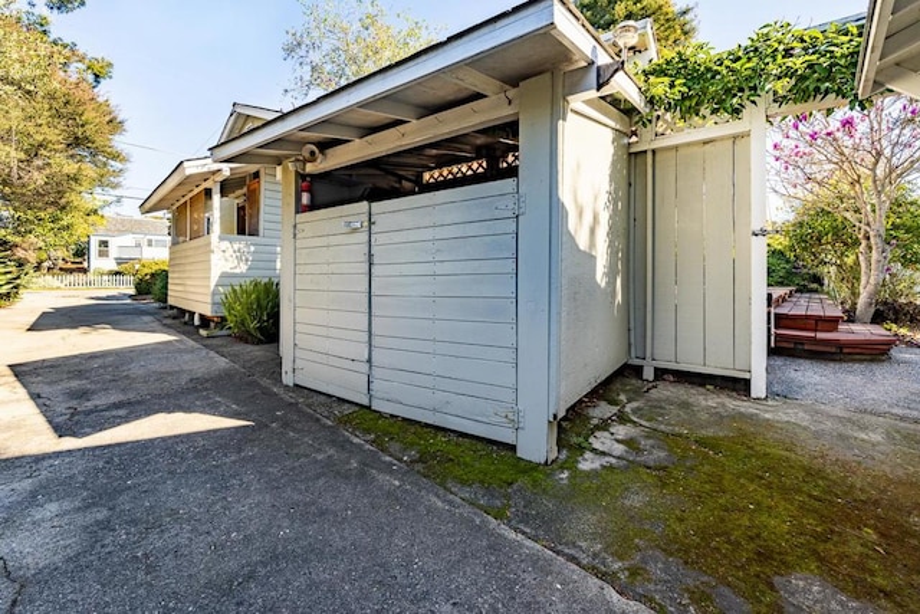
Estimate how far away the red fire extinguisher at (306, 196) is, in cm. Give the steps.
Edges: (306, 177), (306, 211)
True size ~ 34.0 cm
Apparent size = 211 - 177 = 34 px
Focal length ~ 410 px
Depth = focal length * true size / apparent size = 410 * 34.0 / 34 = 410.0 cm
